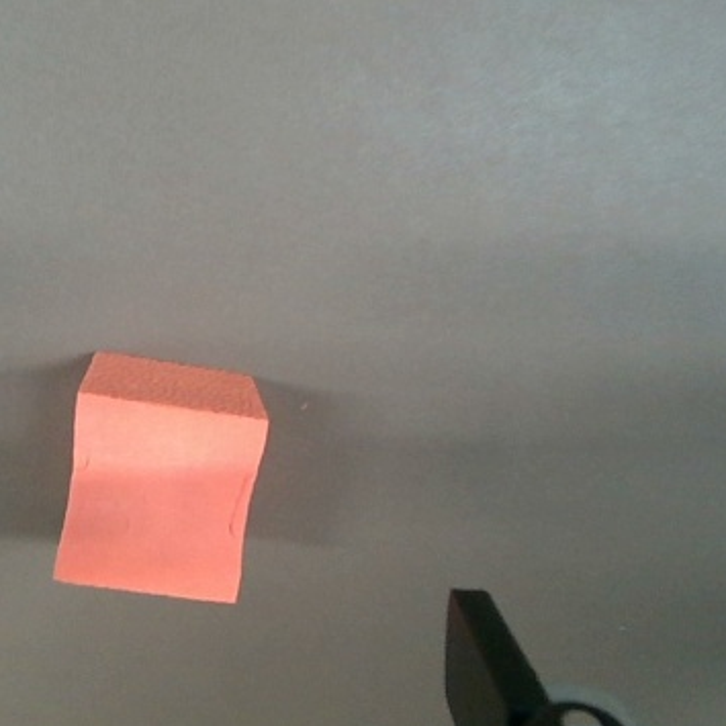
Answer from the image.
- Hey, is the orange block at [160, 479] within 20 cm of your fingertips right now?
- yes
